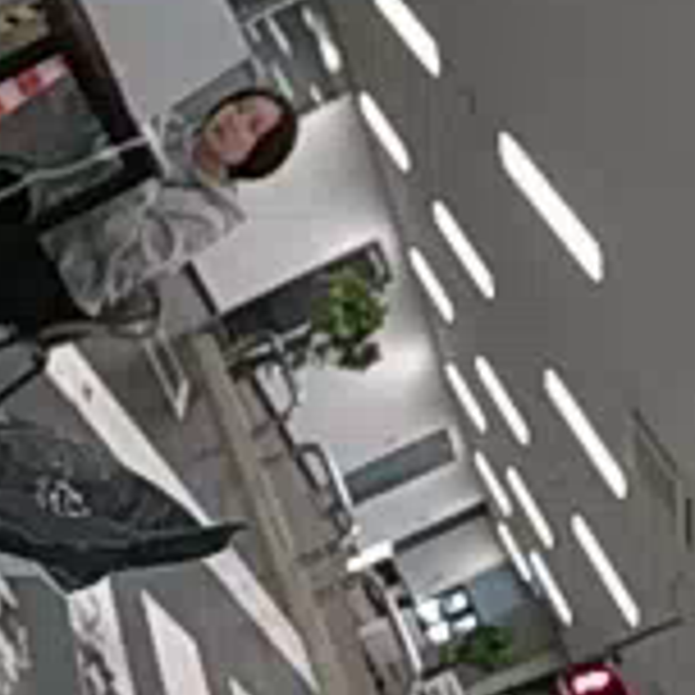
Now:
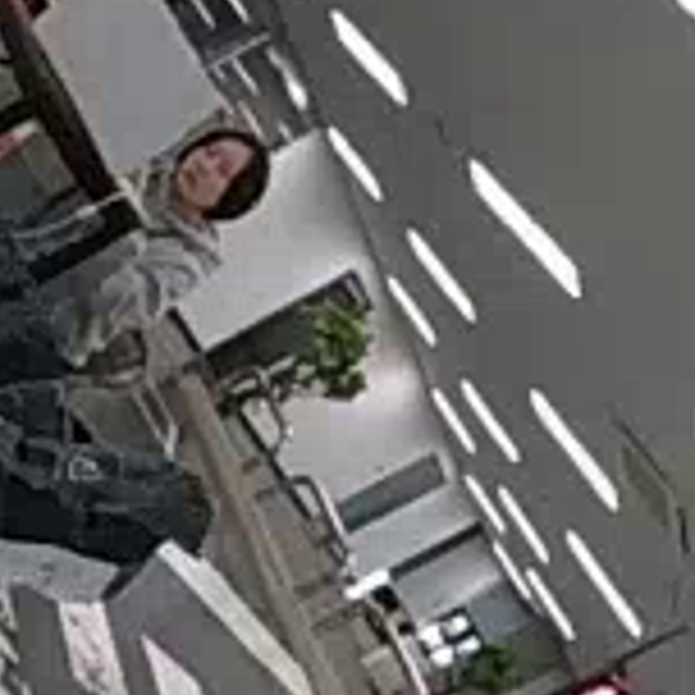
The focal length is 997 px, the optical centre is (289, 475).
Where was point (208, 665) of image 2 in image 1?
[205, 624]
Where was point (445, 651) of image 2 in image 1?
[442, 627]
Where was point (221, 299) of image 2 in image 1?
[240, 261]
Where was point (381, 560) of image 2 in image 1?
[385, 533]
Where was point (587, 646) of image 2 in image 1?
[583, 631]
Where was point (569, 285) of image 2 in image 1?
[591, 269]
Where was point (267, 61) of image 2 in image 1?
[302, 21]
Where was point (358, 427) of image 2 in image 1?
[371, 398]
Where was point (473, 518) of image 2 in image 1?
[479, 497]
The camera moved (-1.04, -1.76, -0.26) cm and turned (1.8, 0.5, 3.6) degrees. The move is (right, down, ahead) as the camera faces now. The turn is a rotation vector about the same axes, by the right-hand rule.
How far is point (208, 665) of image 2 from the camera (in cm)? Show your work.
In image 1: (205, 624)
Lens distortion: small
Corrected for the turn = (205, 624) rotated by (-1.8, -0.5, -3.6) degrees = (206, 662)
Parallax in y = 662 − 665 = -3 px, too small to triangulate
Estimated depth ≈ 478.4 cm
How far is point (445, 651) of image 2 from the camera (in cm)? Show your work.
In image 1: (442, 627)
Lens distortion: small
Corrected for the turn = (442, 627) rotated by (-1.8, -0.5, -3.6) degrees = (444, 649)
Parallax in y = 649 − 651 = -2 px, too small to triangulate
Estimated depth ≈ 931.3 cm
